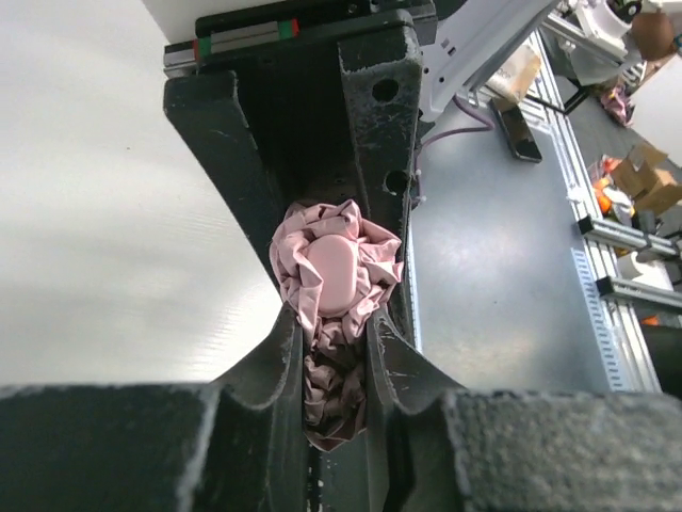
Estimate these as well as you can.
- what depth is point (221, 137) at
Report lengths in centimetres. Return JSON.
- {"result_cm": 12.8}
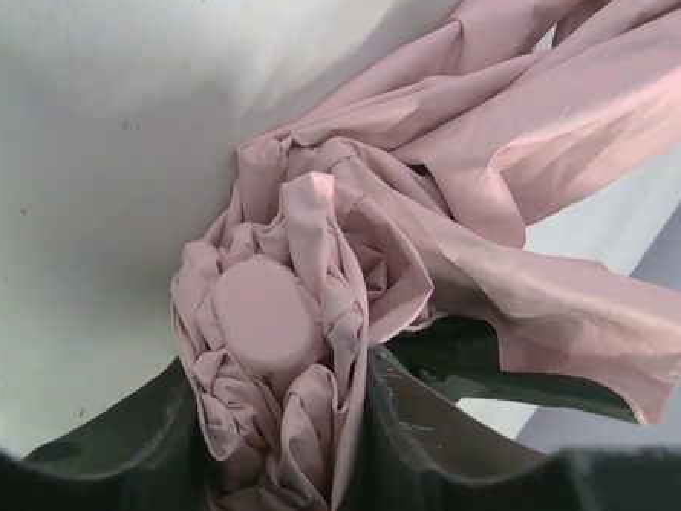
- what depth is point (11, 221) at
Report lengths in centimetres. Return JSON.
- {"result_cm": 10.3}
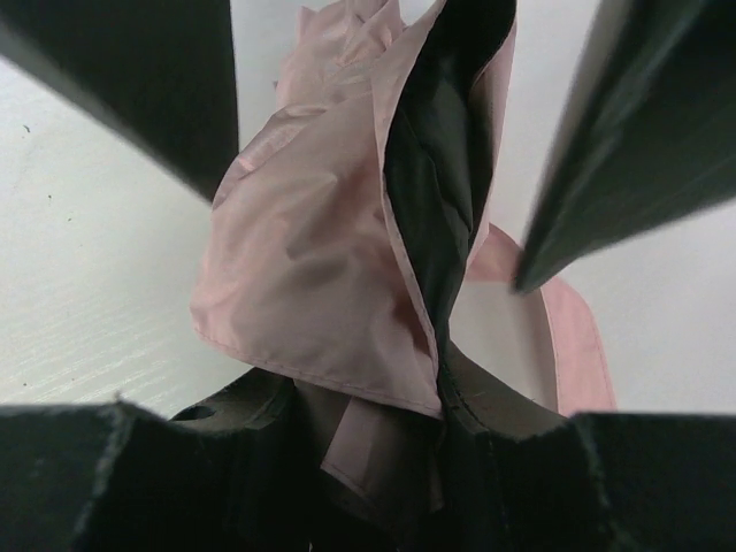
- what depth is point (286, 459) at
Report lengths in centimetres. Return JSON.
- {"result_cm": 8.4}
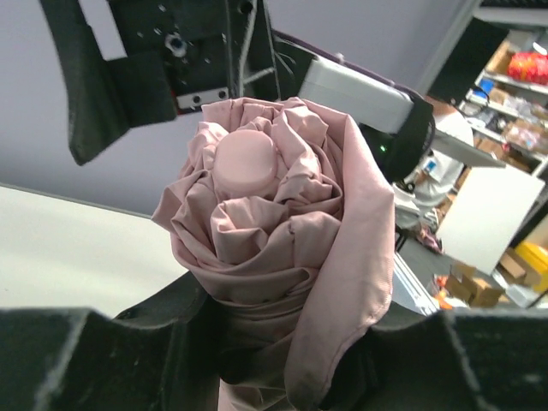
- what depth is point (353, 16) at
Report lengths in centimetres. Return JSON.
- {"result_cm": 70.8}
